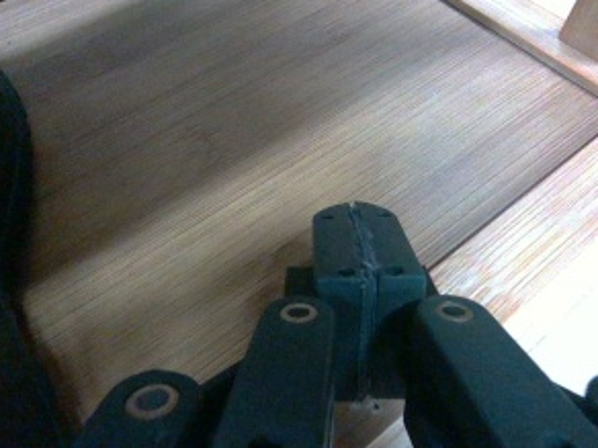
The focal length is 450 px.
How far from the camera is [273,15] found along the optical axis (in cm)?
17.1

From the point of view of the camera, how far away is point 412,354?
0.073 m

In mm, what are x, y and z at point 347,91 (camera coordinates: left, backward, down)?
(-16, -149, -45)

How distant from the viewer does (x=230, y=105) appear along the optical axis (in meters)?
0.148

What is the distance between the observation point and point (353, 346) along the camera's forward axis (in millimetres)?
79

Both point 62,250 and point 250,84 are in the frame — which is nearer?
point 62,250

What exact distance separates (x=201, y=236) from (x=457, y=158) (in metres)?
0.079

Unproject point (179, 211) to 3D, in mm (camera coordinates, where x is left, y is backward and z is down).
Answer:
(34, -127, -3)

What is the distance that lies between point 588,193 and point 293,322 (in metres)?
0.104

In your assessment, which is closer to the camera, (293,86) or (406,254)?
(406,254)

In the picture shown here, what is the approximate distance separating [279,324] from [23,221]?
0.297ft

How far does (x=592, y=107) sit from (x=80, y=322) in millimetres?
165

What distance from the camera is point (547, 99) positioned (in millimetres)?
144

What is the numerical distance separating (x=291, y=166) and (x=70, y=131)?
2.88 inches

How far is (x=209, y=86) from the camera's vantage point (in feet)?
0.500

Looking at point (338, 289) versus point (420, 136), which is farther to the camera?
point (420, 136)

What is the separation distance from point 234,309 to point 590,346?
0.087 meters

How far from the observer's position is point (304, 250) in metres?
0.118

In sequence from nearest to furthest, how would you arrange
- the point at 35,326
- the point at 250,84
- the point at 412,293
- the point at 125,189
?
the point at 412,293 < the point at 35,326 < the point at 125,189 < the point at 250,84

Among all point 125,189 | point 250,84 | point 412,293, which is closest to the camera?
point 412,293

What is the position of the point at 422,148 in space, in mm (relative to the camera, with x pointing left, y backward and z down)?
(-38, -136, -23)

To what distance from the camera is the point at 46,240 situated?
12.2 centimetres

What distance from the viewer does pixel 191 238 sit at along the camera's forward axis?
12.3 centimetres
